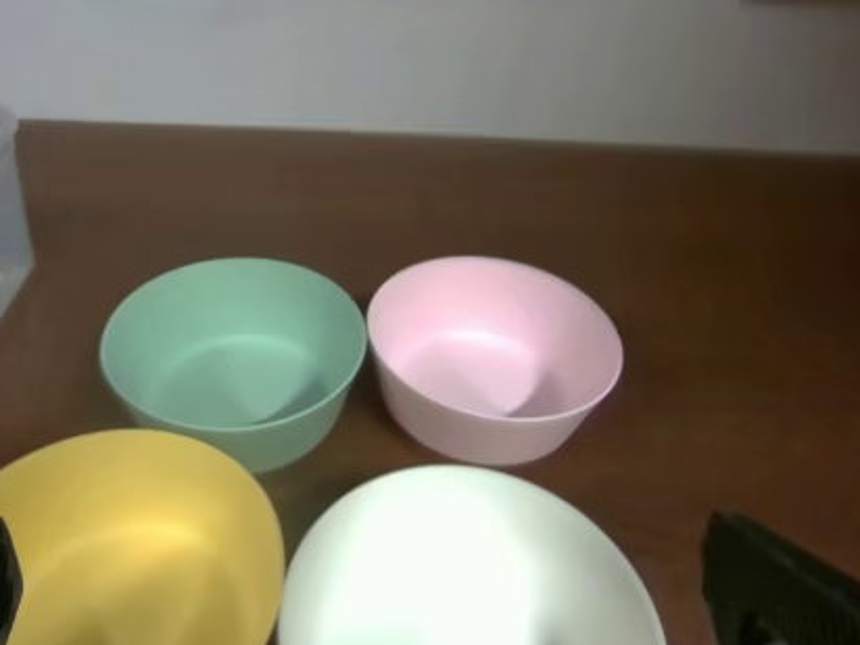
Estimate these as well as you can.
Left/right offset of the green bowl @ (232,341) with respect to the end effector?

63 millimeters to the left.

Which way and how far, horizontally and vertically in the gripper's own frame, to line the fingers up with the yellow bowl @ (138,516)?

83 millimeters to the left, then 118 millimeters down.

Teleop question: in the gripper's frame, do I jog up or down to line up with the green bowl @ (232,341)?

Down.

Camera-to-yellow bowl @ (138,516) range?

270 millimeters.

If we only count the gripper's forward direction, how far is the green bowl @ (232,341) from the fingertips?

259 millimeters.

